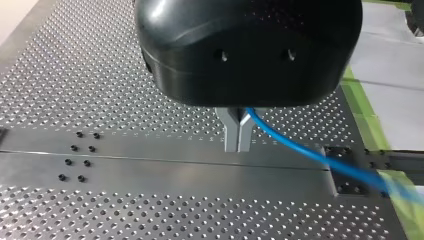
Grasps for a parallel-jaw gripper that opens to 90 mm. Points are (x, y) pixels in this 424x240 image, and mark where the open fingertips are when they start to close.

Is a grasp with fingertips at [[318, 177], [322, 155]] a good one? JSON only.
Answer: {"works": true}

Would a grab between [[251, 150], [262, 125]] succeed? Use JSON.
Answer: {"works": false, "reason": "slips"}

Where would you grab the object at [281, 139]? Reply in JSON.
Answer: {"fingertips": [[302, 170], [307, 143]]}

